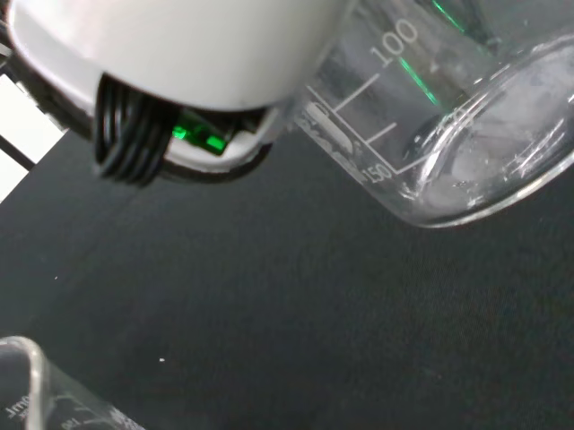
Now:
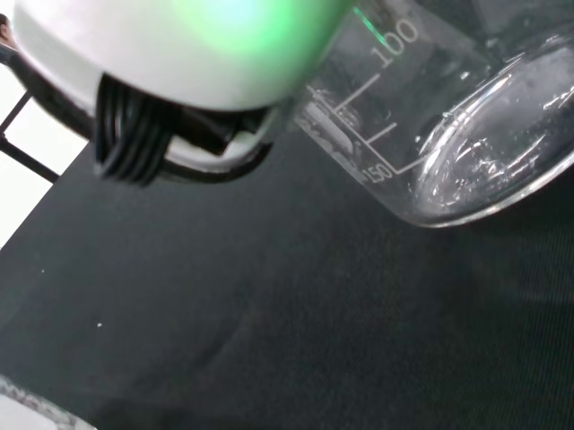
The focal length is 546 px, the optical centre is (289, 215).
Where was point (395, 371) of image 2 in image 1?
out of view
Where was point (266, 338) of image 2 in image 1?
[364, 417]
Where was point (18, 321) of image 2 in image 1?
[39, 329]
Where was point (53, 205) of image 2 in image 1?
[42, 197]
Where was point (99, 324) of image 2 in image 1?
[158, 358]
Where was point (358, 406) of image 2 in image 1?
out of view
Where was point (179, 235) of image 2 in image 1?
[236, 285]
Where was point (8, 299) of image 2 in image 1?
[13, 299]
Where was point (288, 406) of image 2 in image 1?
out of view
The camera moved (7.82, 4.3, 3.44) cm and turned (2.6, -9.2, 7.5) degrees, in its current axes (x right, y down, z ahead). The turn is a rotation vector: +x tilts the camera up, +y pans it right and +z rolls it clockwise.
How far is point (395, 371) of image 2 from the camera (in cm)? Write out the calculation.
Match in image 1: out of view, so can't triangulate
Depth by eye ≈ 12.4 cm
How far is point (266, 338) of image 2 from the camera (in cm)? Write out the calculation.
Match in image 1: (364, 417)
Lens distortion: small
Corrected for the turn = (364, 417) rotated by (-2.6, 9.2, -7.5) degrees = (488, 436)
Disparity in x = 488 − 266 = 222 px
Pixels from centre = 488 − 289 = 199 px
Depth = (focal length × move right − pixels from centre × move ahead) / disparity = (546 × 7.82 − 199 × 3.44) / 222 = (4269.72 − 684.56) / 222 = 3585.16 / 222 = 16.1 cm
